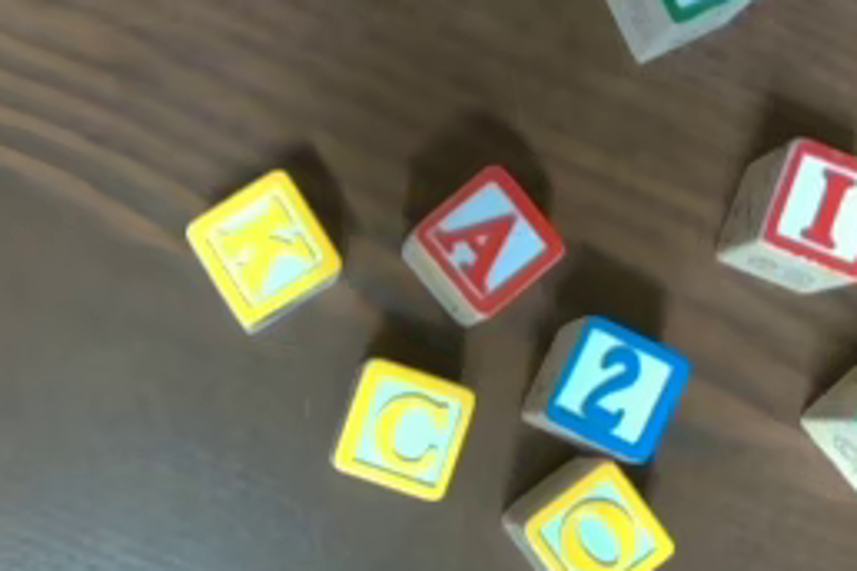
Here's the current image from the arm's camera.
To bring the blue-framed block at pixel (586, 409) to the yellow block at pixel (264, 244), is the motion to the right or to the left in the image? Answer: left
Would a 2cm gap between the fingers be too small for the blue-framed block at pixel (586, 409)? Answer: yes
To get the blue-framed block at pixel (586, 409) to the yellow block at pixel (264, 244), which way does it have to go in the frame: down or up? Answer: up
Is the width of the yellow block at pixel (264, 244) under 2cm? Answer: no
